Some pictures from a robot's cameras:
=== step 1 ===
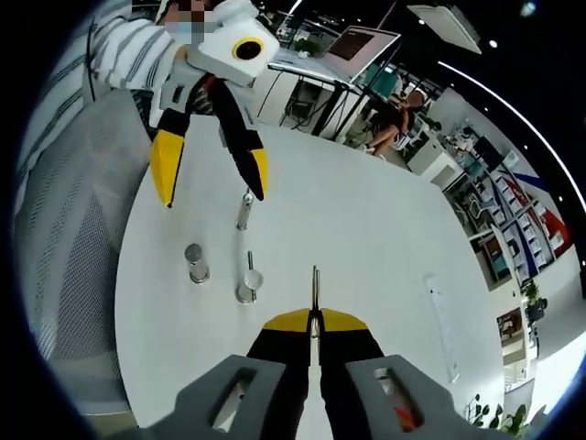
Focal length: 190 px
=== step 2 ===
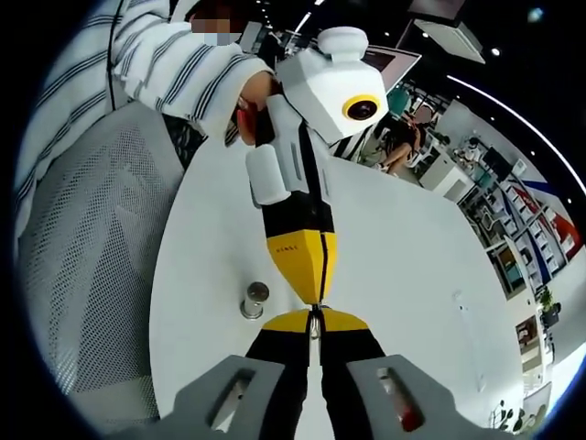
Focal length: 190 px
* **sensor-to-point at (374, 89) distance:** 10.0 cm
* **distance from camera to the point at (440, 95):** 358.4 cm
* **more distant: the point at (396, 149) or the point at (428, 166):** the point at (428, 166)
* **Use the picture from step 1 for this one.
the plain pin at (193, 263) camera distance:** 15.8 cm
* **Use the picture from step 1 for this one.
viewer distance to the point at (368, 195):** 46.3 cm
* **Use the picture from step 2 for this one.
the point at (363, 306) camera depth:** 25.8 cm
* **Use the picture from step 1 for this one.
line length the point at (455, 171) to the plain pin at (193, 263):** 396.8 cm
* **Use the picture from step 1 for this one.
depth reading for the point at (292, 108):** 225.9 cm
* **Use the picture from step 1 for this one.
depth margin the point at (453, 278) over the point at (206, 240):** 21.3 cm
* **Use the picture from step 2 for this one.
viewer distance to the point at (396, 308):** 27.4 cm
